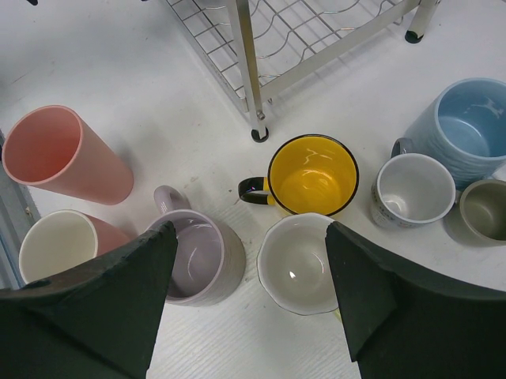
<question>Looking down from my wrist, is the pink mug near (53, 153) off to my left? Write 1 for yes and 0 for no.</question>
<answer>1</answer>
<question>At what distance from the camera does the grey-green cup near (477, 219) appear in inches?</question>
<answer>approximately 13.4 inches</answer>
<question>How far should the hand move laterally to line up with the grey-blue cup near (461, 129) in inches?</question>
<answer>right 10.0 inches</answer>
<question>Which way to the grey-green cup near (477, 219) from the tool tip, left or right?</question>
<answer>right</answer>
